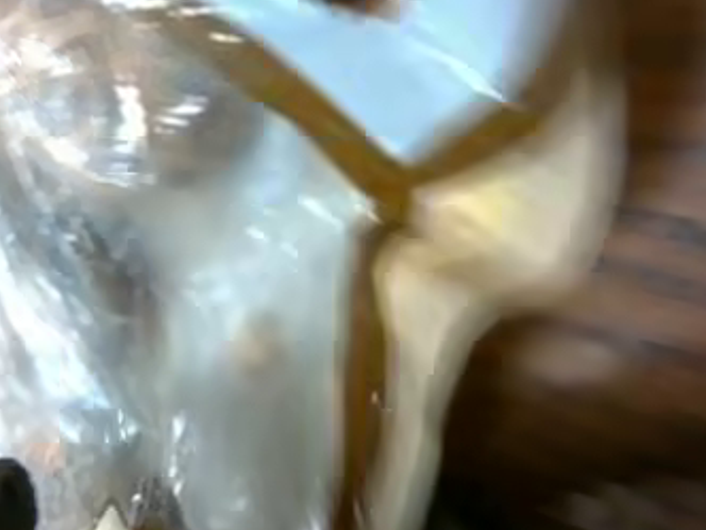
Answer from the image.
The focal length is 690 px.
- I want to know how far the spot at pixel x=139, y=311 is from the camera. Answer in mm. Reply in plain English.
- That's 100 millimetres.
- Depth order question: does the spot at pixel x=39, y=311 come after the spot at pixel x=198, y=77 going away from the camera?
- Yes.
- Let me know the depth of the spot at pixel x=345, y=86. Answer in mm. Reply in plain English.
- Estimated at 77 millimetres.
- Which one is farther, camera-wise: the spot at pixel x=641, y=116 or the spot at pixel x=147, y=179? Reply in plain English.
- The farther one is the spot at pixel x=147, y=179.
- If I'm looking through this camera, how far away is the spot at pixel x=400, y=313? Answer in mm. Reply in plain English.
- Roughly 83 millimetres from the viewpoint.
